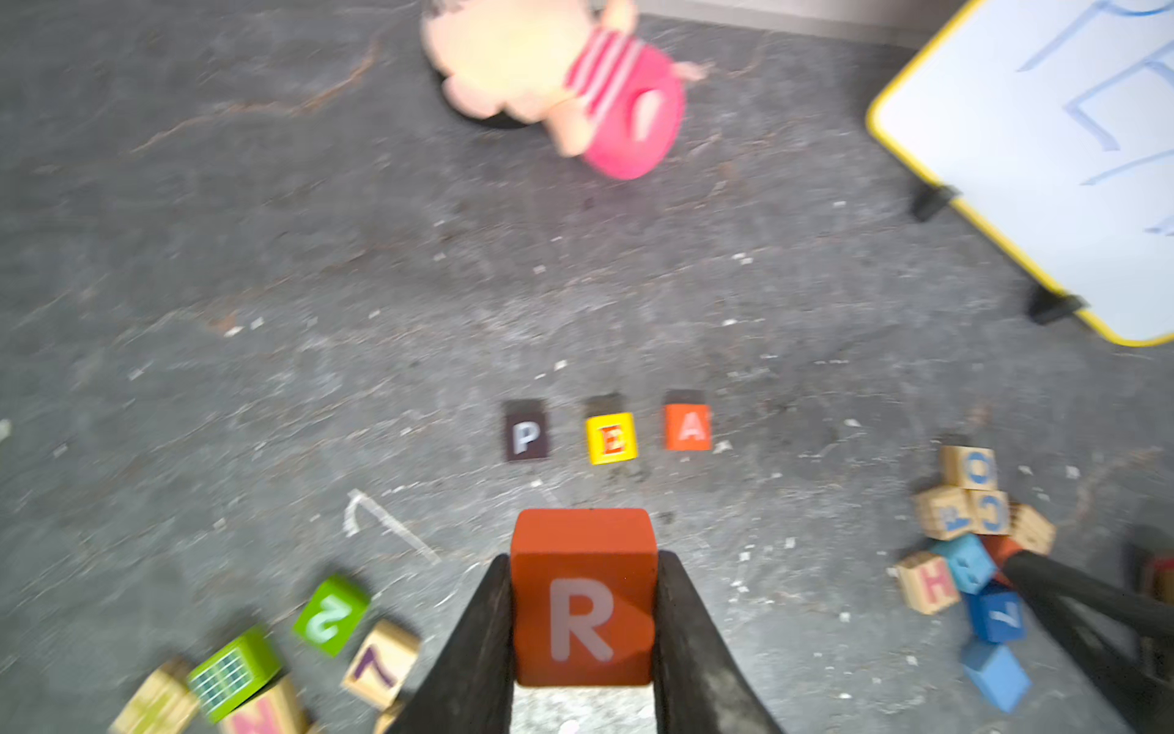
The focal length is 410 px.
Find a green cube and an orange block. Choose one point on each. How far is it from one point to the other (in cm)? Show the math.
Green cube: at (332, 615), depth ≈ 23.6 cm
Orange block: at (581, 554), depth ≈ 8.2 cm
Difference in the image plane ≈ 17.9 cm
Depth difference = 23.6 - 8.2 = 15.4 cm
Total distance = √(difference in the image plane² + depth difference²) = √(17.9² + 15.4²) = 23.6 cm
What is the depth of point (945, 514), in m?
0.307
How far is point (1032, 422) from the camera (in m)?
0.350
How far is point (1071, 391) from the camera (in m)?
0.362
